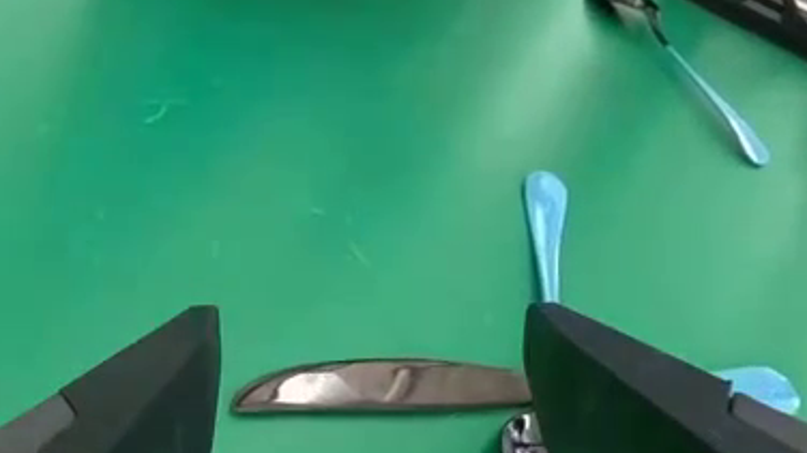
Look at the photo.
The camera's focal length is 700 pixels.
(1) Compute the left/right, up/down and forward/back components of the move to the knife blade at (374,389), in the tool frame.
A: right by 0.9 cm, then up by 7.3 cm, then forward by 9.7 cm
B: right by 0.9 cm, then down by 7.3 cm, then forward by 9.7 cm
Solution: B: right by 0.9 cm, then down by 7.3 cm, then forward by 9.7 cm
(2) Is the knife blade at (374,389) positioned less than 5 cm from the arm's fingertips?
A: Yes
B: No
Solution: B: No
